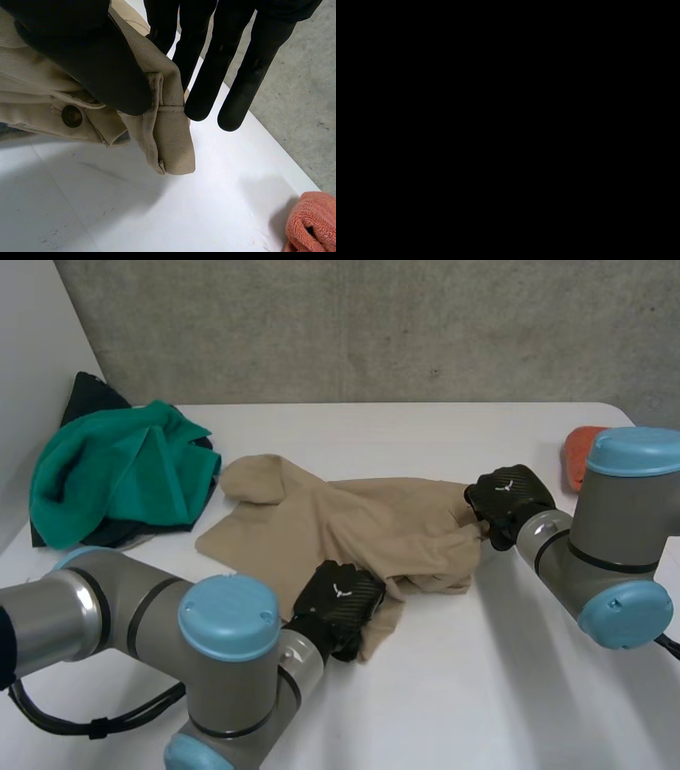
1. What distance separates the orange towel at pixel x=314, y=220 from the camera? Answer in a sentence.
The camera is 8.8 inches from the orange towel at pixel x=314, y=220.
2. Determine whether the spot at pixel x=312, y=237 is located at a distance greater than 20 inches from the camera. (Y/N)
N
3. Pick the nearer of the spot at pixel x=167, y=182 and the spot at pixel x=159, y=127. Tell me briefly.
Closer: the spot at pixel x=159, y=127
4. I need to know if the spot at pixel x=277, y=192 is closer than 20 inches to the camera. (Y/N)
Y
